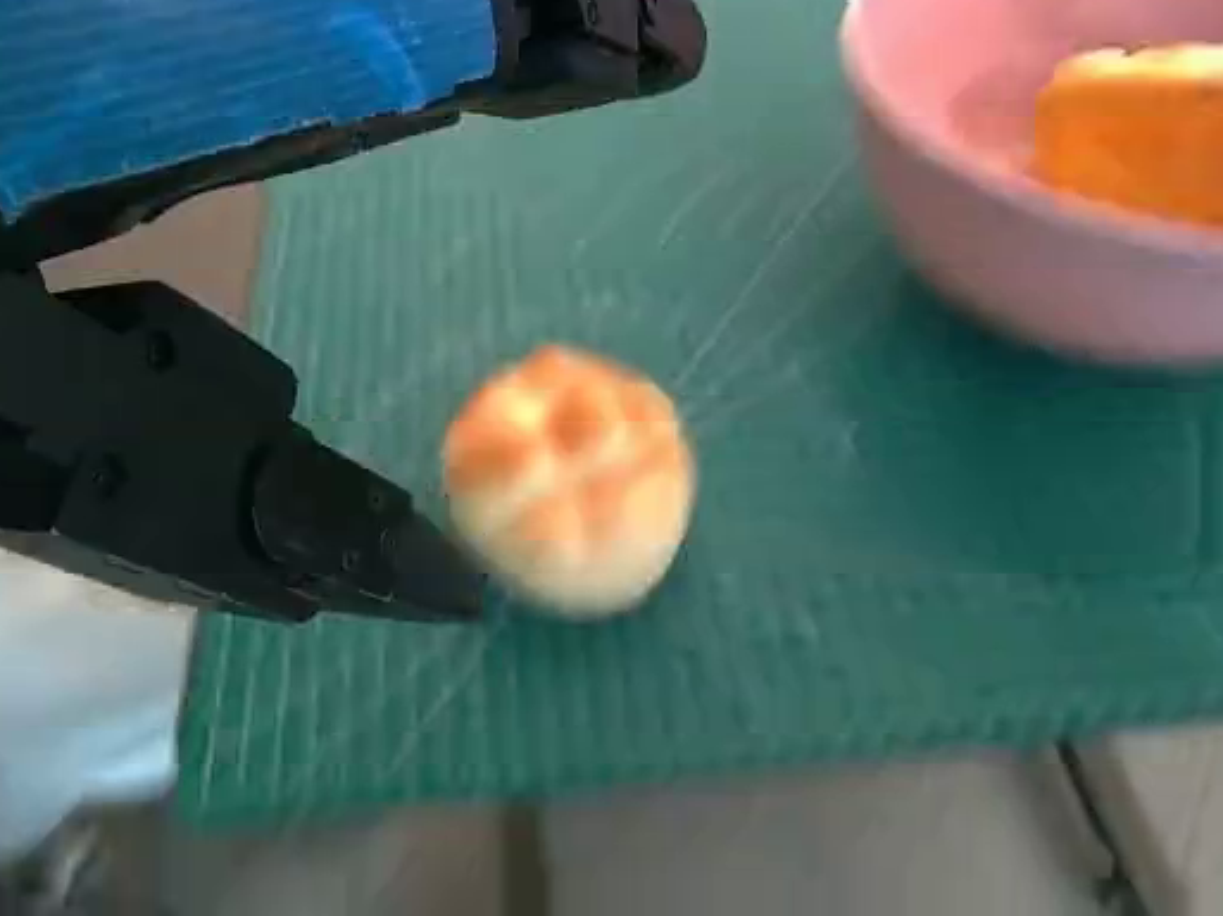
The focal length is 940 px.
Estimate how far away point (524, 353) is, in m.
0.35
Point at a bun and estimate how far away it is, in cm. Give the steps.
Pixel: (569, 479)
Endpoints: (449, 421), (684, 538)
Span in the image = √((684 − 449)² + (538 − 421)²) = 263 px
True span ≈ 7.3 cm
Distance = focal length × true span / span in the image = 940 × 7.3 / 263 = 26.1 cm
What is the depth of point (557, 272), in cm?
37.4
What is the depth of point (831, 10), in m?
0.48
